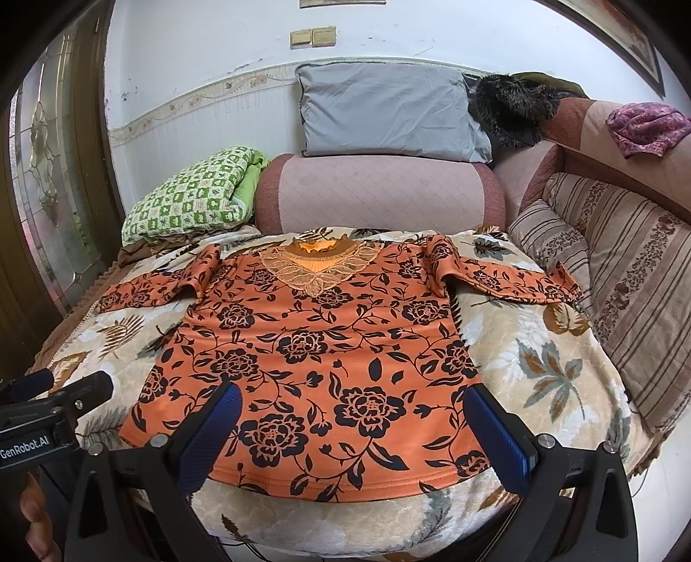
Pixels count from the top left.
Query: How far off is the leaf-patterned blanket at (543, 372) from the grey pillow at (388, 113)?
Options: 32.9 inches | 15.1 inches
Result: 32.9 inches
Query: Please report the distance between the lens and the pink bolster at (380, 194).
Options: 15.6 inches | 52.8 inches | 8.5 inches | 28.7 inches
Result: 28.7 inches
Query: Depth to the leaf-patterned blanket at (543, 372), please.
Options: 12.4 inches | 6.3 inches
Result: 12.4 inches
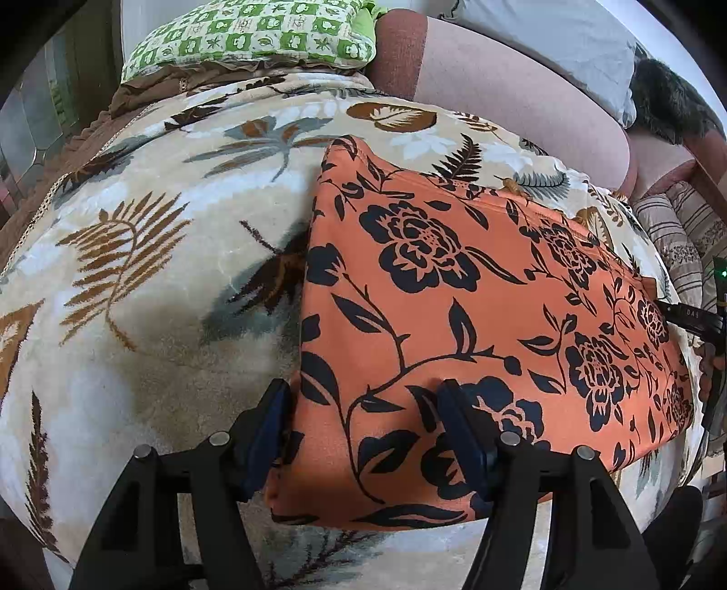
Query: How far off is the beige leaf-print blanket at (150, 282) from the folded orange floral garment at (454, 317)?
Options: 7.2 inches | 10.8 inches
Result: 7.2 inches
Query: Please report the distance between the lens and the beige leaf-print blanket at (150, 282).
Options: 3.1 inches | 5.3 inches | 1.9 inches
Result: 5.3 inches
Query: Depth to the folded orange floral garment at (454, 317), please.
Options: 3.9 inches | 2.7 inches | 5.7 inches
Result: 5.7 inches
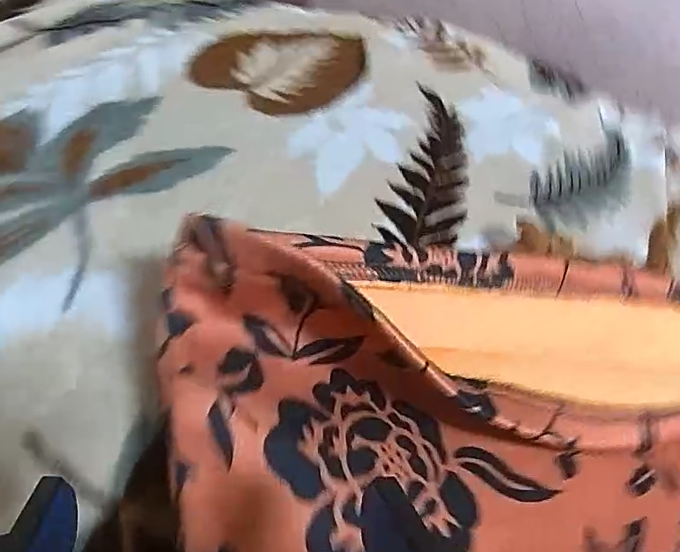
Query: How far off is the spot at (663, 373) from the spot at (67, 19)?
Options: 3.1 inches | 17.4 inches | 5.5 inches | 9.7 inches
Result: 17.4 inches
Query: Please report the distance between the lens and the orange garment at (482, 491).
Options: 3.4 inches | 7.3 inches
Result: 7.3 inches
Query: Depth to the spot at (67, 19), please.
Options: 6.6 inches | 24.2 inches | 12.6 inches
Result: 12.6 inches
